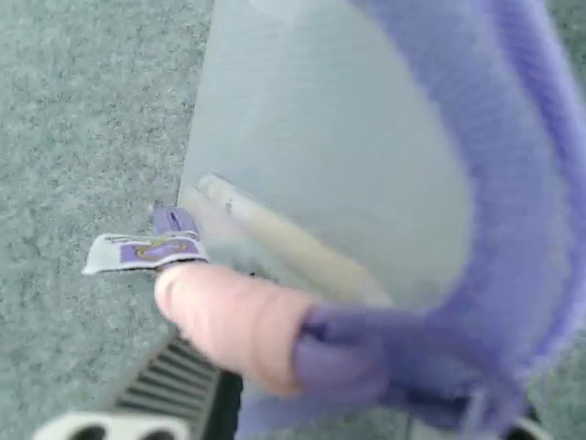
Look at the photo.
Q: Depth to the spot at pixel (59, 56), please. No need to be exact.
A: Approximately 12 in.
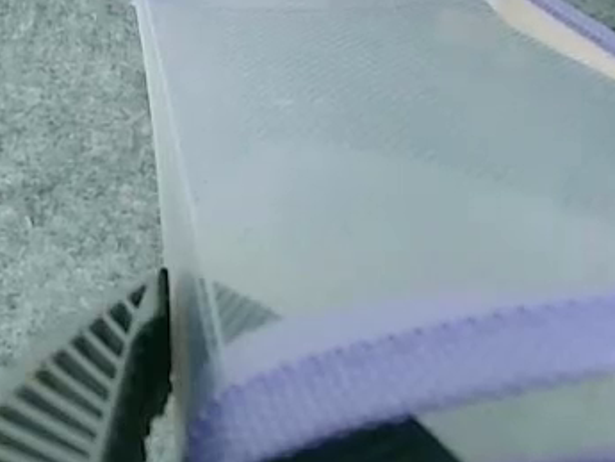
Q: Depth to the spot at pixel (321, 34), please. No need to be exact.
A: Approximately 8 in.
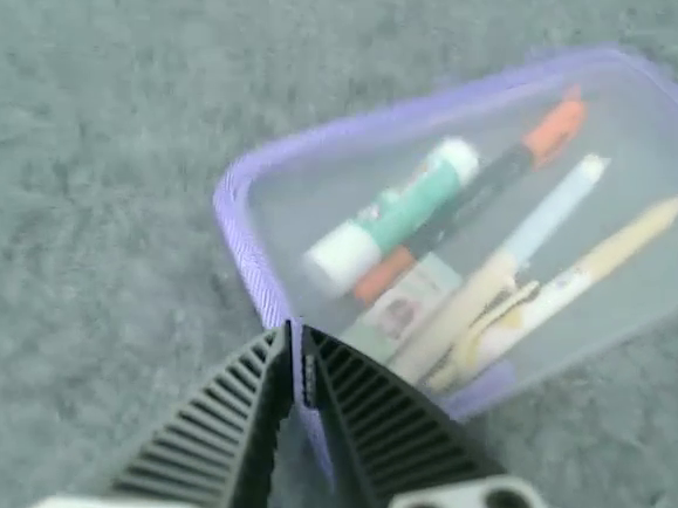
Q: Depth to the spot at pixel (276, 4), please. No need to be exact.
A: Approximately 11 in.
